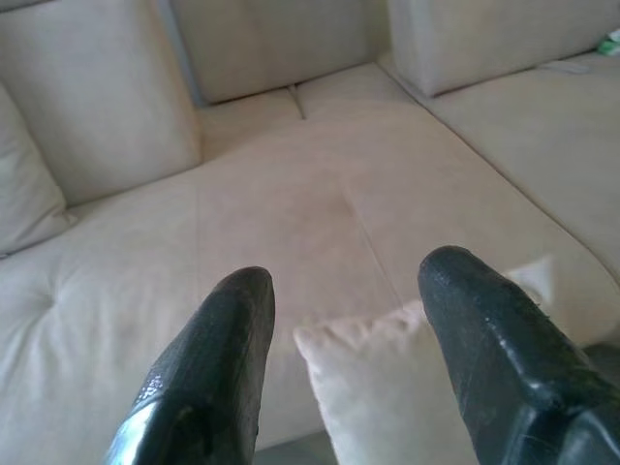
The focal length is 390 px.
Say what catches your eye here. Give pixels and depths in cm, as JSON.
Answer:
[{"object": "pillow", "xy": [387, 391], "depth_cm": 34.8}, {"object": "sofa seat", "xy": [291, 204], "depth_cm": 72.5}]

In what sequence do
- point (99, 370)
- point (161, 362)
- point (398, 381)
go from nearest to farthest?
1. point (161, 362)
2. point (398, 381)
3. point (99, 370)

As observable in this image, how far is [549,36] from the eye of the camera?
0.907m

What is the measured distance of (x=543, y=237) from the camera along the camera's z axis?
1.908 feet

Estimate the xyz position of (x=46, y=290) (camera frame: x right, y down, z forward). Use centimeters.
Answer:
(-46.9, 9.5, 69.2)

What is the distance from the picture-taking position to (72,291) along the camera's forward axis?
0.674 m

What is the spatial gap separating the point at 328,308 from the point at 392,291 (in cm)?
9.1

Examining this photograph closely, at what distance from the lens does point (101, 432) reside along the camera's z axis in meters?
0.502

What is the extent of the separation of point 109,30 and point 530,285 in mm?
894

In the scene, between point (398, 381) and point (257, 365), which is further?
point (398, 381)

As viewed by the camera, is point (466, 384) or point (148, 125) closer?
point (466, 384)

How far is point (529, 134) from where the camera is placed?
79.0 centimetres

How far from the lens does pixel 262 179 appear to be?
0.797 m

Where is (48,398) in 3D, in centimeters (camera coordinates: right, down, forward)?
(-36.3, 22.4, 54.0)

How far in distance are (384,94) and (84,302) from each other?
821 mm

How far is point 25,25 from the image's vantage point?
800 mm

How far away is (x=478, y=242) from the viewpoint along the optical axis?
580 mm

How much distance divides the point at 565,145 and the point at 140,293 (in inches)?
32.92
